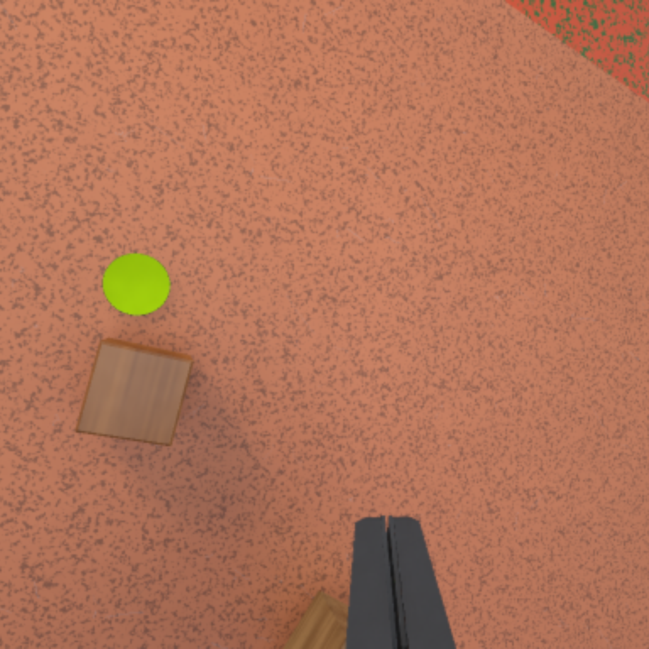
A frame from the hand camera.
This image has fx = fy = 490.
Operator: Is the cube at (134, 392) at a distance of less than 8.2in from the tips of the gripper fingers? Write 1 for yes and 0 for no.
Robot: 1
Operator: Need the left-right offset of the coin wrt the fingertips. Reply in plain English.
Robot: 3.7in left, more or less.
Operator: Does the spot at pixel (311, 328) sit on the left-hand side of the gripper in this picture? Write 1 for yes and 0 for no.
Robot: 1
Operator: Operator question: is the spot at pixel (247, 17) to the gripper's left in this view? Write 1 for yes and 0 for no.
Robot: 1
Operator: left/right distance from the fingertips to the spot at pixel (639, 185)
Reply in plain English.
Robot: 7.0in right, more or less.
